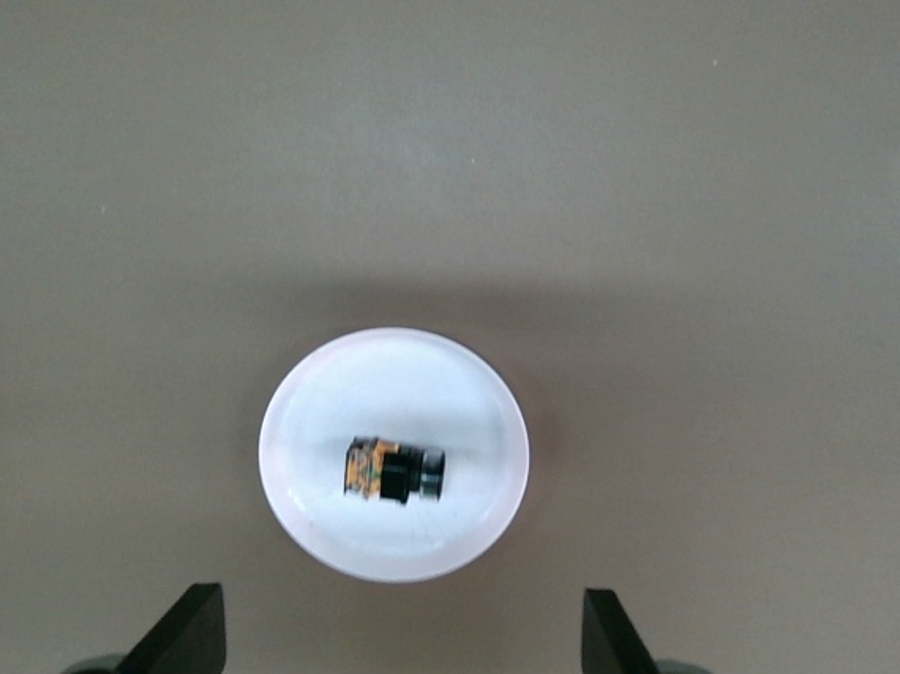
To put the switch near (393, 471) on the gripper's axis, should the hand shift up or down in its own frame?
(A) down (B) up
A
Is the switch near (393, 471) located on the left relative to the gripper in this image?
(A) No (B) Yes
B
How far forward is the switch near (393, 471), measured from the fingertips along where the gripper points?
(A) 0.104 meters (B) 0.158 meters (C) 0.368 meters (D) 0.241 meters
D
